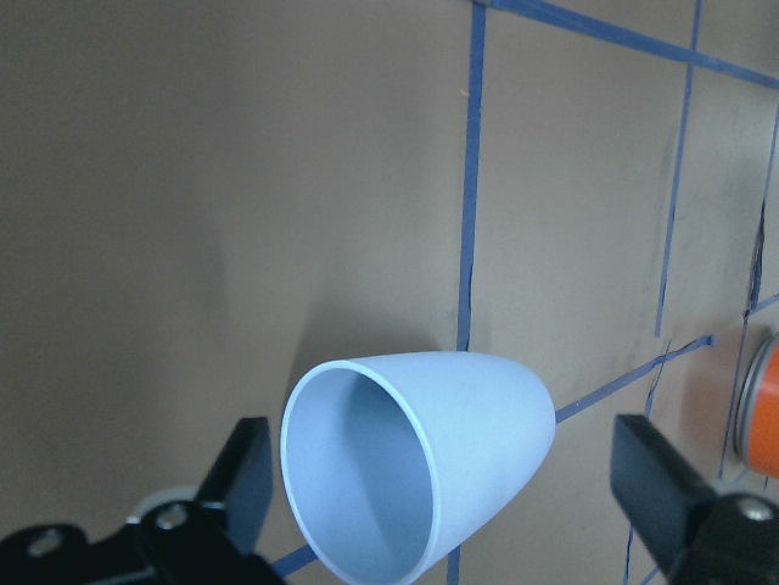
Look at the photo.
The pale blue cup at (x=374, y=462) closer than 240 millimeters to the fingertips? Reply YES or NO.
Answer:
YES
